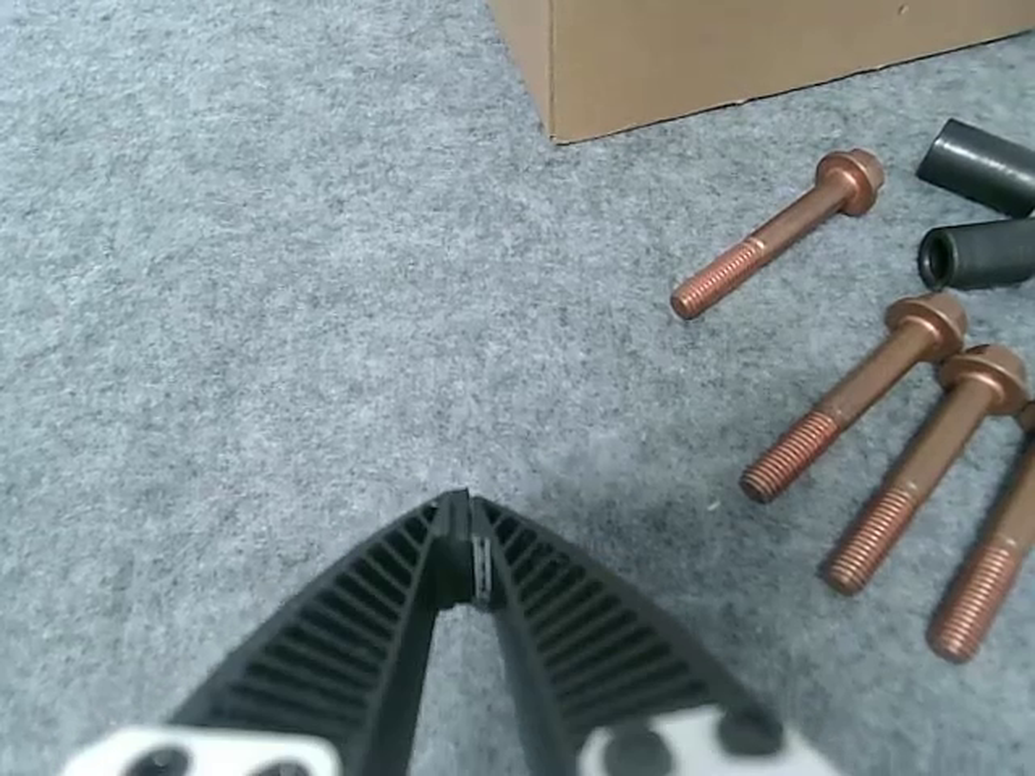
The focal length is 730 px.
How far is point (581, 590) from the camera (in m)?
0.102
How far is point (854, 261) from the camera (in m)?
0.217
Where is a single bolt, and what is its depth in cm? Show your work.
Position in the image: (777, 235)
Endpoints: (695, 318), (873, 159)
Apparent span = √((873 − 695)² + (318 − 159)²) = 239 px
Actual span ≈ 7.0 cm
Distance from the camera = focal length × actual span ÷ apparent span = 730 × 7.0 ÷ 239 = 21.4 cm
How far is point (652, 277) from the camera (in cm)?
21.8
